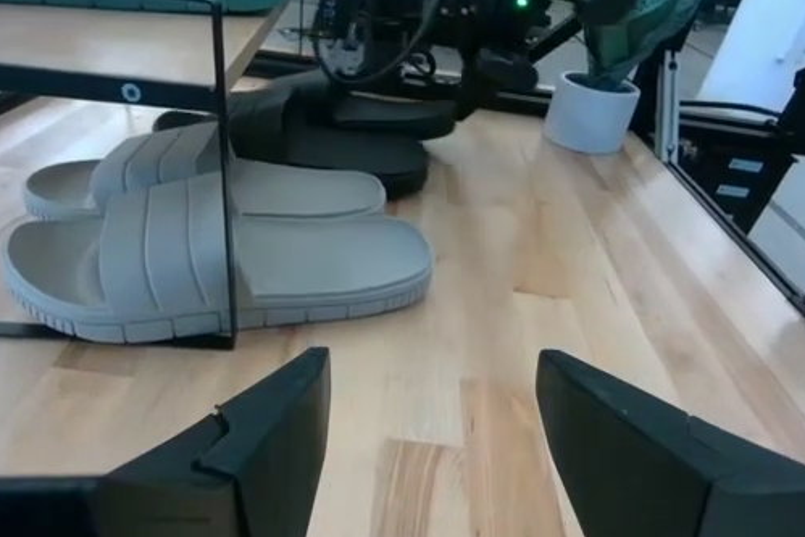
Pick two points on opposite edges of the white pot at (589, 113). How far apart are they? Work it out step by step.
Real span ≈ 9.0 cm
Opposite edges: (550, 102), (627, 124)
Apparent span = sqrt((627 - 550)^2 + (124 - 102)^2) = 80 px
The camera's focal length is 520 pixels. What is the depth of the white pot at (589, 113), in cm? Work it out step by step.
Depth = focal length * real span / apparent span = 520 * 9.0 / 80 = 58.5 cm
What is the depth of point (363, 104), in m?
0.53
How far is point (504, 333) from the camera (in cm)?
30.5
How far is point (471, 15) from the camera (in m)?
0.51
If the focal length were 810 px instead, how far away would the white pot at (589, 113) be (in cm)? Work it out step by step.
Depth = focal length * real span / apparent span = 810 * 9.0 / 80 = 91.1 cm
